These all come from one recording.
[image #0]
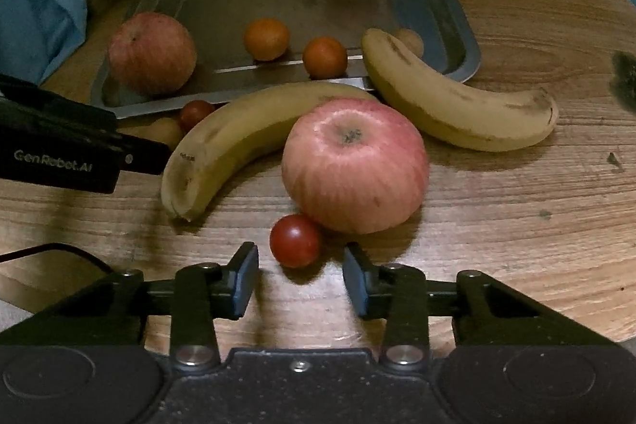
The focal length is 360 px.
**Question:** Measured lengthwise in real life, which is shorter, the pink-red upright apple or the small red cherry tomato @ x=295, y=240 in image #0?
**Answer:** The small red cherry tomato.

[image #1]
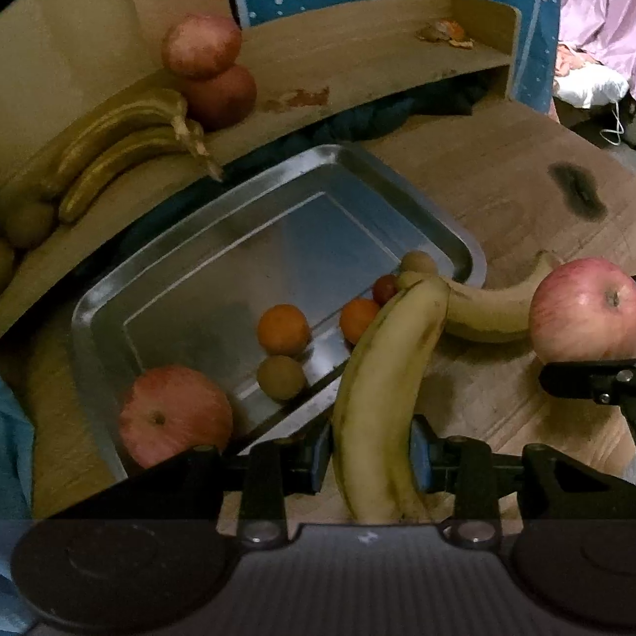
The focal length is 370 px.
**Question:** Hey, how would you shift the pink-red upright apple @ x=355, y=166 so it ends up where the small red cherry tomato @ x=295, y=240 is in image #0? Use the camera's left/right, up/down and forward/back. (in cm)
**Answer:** 2.4 centimeters to the left / 3.3 centimeters down / 1.8 centimeters forward.

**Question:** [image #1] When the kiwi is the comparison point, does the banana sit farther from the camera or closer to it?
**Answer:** Closer.

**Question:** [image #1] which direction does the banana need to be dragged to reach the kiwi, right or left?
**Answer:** Left.

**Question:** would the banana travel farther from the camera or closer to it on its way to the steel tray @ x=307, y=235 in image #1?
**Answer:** Farther.

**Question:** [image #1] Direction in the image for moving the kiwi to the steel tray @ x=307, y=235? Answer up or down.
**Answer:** Up.

